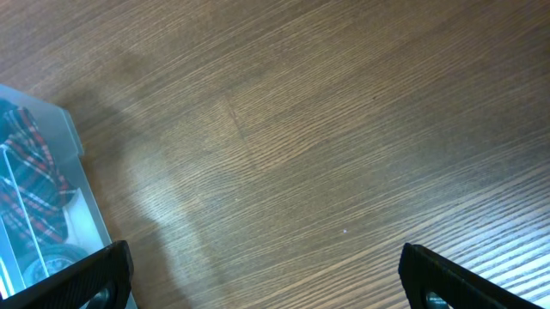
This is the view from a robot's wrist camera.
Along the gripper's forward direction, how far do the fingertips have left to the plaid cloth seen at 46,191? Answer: About 16.4 centimetres.
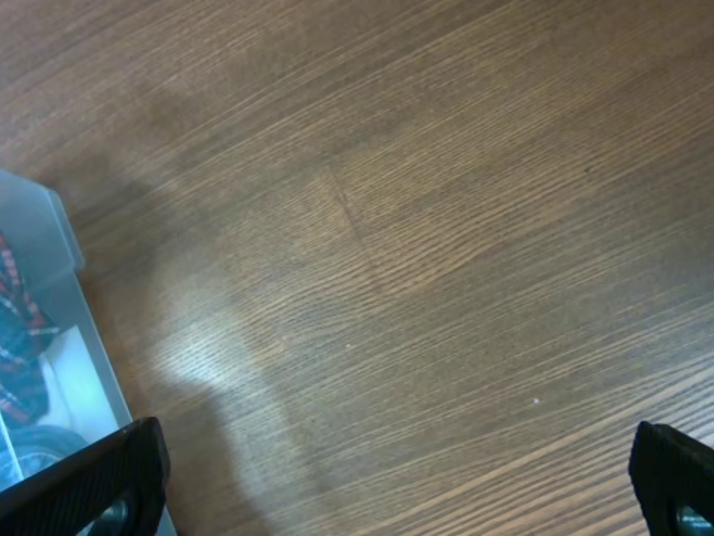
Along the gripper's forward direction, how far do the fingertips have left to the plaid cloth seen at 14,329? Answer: About 16.1 centimetres.
